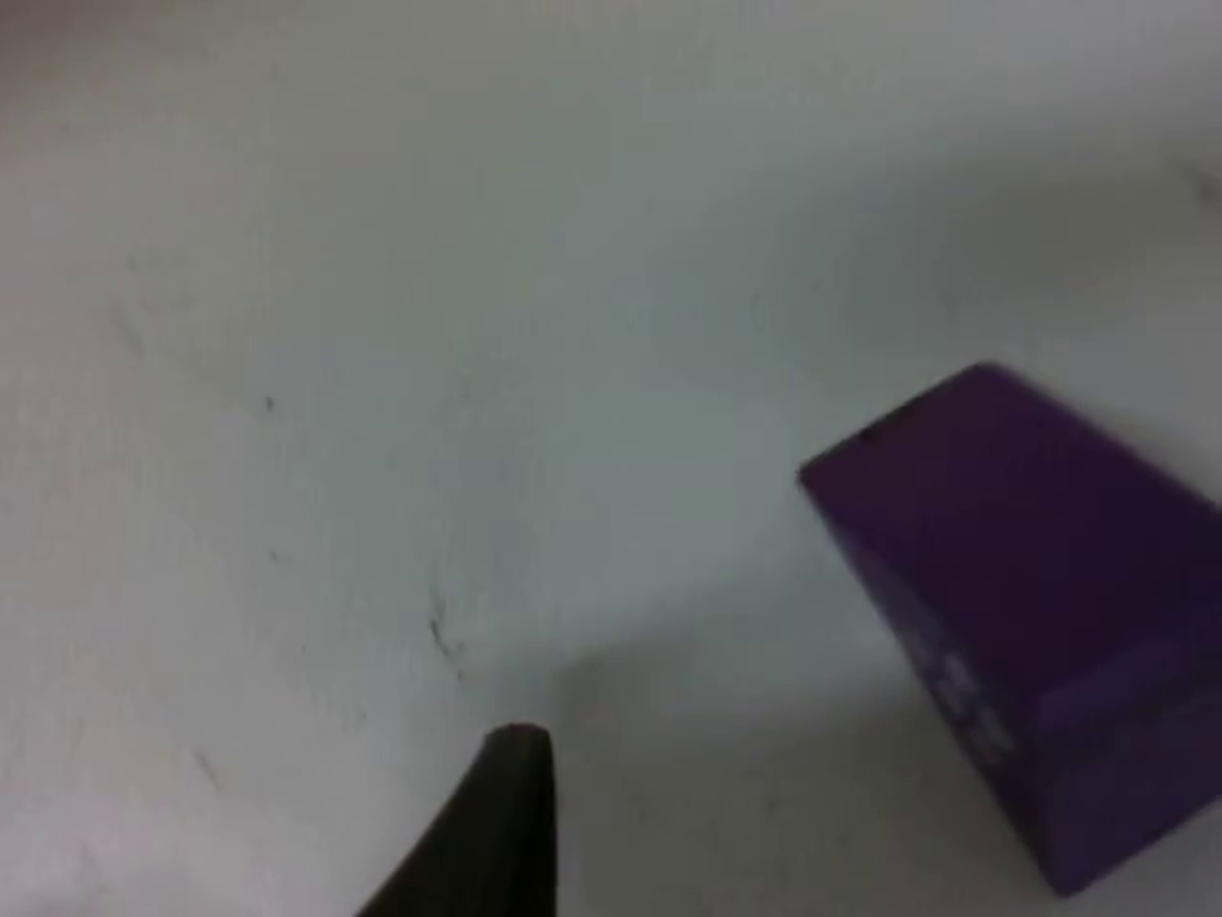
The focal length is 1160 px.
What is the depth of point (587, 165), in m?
0.138
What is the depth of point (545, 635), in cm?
13.0
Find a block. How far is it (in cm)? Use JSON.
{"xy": [1032, 595], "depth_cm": 11.6}
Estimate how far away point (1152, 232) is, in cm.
14.5
